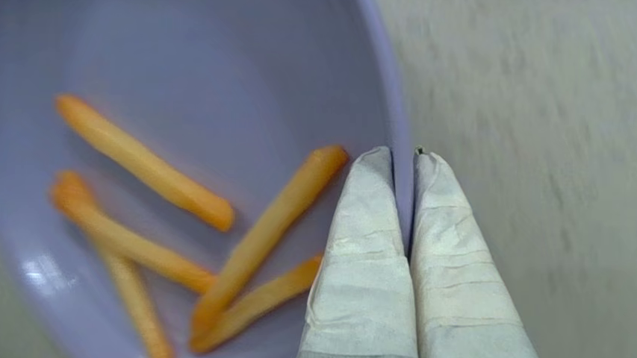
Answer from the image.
Question: What's the camera's distance to point <240, 187>? Answer in m.
Answer: 0.179

Question: Is the distance from the camera to point <409, 6> smaller than the distance from the camera to point <53, 145>? Reply YES or NO.
Answer: YES

Question: Point <157, 311> vs point <345, 27>: is the first one nearer the camera? Reply YES or NO.
Answer: NO

Question: Depth reading at point <26, 151>? Answer in m.
Answer: 0.207

Question: Let me know the depth of point <86, 201>. Answer in m.
Answer: 0.206

Question: I want to know how far point <53, 145> is from point <409, 6>. Answer in m.
Answer: 0.156

